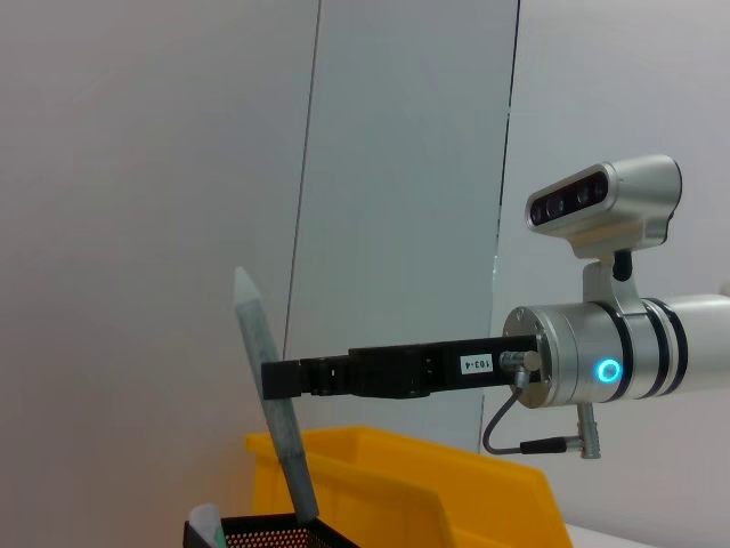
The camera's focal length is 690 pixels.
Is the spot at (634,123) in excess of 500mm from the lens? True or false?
True
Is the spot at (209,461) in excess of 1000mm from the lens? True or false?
False
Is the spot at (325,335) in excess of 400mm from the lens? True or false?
True
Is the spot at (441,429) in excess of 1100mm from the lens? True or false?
False
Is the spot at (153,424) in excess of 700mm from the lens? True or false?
False
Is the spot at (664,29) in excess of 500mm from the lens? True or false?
True
